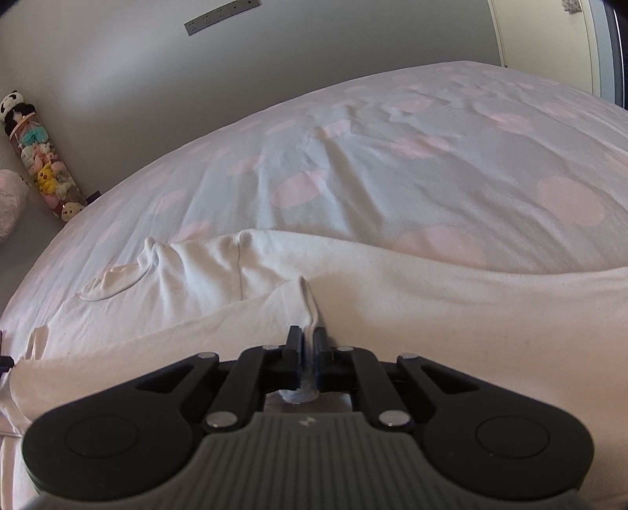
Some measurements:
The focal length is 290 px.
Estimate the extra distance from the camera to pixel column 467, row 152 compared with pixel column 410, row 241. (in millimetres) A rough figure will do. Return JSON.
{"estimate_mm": 66}

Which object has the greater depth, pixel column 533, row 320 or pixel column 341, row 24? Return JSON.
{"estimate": "pixel column 341, row 24"}

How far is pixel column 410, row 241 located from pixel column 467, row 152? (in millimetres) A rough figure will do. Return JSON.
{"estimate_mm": 162}

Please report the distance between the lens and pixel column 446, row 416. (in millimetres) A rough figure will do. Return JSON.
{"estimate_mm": 53}

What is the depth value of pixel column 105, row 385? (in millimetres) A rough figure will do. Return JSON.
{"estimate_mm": 196}

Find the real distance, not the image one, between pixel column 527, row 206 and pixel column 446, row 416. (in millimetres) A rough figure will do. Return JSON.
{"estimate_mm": 220}

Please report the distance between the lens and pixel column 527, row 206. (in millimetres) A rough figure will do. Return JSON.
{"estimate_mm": 190}

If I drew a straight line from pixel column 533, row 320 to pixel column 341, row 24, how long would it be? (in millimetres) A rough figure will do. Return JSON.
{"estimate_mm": 1794}

